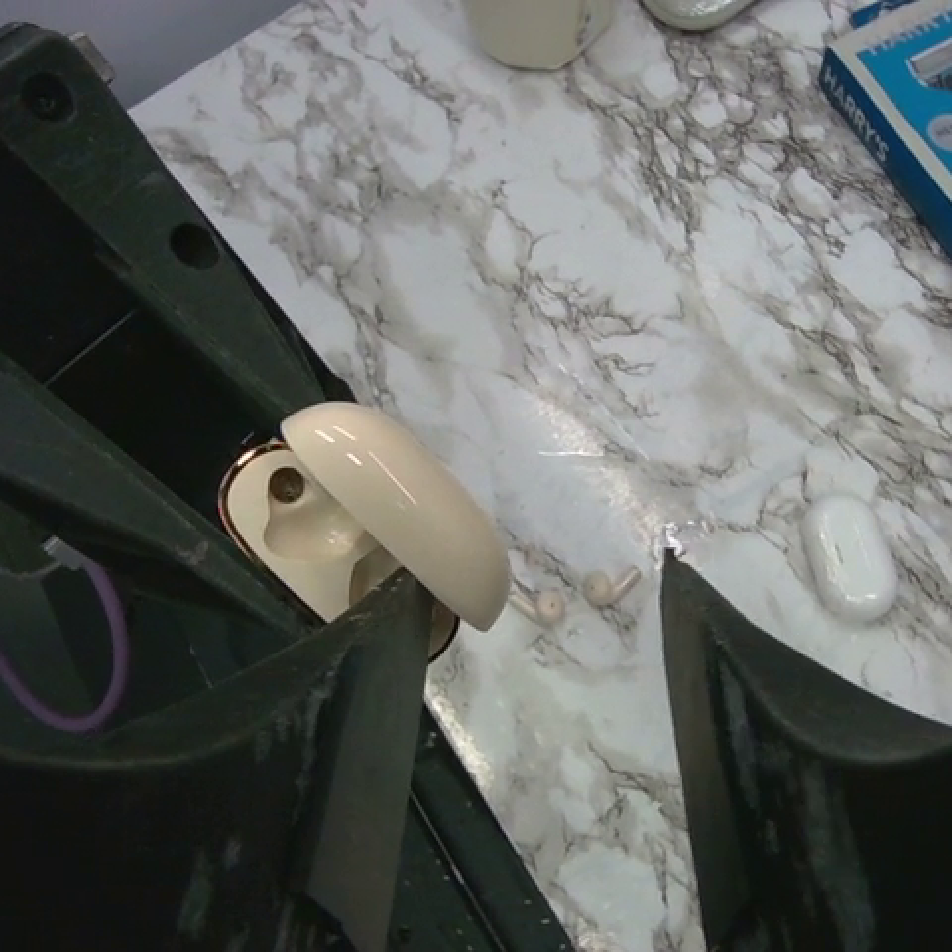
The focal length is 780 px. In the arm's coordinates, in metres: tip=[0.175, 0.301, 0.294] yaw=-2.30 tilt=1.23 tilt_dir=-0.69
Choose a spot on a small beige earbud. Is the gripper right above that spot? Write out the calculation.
Small beige earbud: pixel (599, 590)
Where the gripper would land: (625, 701)
Error right in the picture ≈ -0.012 m
Error up in the picture ≈ 0.058 m
Picture right, in the arm's axes = (cos(yaw), sin(yaw)) = (cos(-2.30), sin(-2.30)) = (-0.666, -0.746)
Picture up, in the arm's axes = (-sin(yaw), cos(yaw)) = (0.746, -0.666)
Move = error right × picture right + error up × picture up = -0.012 × (-0.666, -0.746) + 0.058 × (0.746, -0.666) = (0.051, -0.030) m
Target = tip + move = (0.175, 0.301) + (0.051, -0.030) = (0.226, 0.271) m
Length of the move = √(0.051² + (-0.030)²) = 0.059 m
Lined up (within 0.02 m)? 0.059 ≥ 0.02, so no
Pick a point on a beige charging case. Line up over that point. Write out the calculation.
Beige charging case: pixel (290, 490)
Where the gripper would land: (625, 701)
Error right in the picture ≈ -0.048 m
Error up in the picture ≈ 0.018 m
Picture right, in the arm's axes = (cos(yaw), sin(yaw)) = (cos(-2.30), sin(-2.30)) = (-0.666, -0.746)
Picture up, in the arm's axes = (-sin(yaw), cos(yaw)) = (0.746, -0.666)
Move = error right × picture right + error up × picture up = -0.048 × (-0.666, -0.746) + 0.018 × (0.746, -0.666) = (0.045, 0.024) m
Target = tip + move = (0.175, 0.301) + (0.045, 0.024) = (0.220, 0.325) m
Length of the move = √(0.045² + 0.024²) = 0.051 m
Already lined up (within 0.02 m)? 0.051 ≥ 0.02, so no
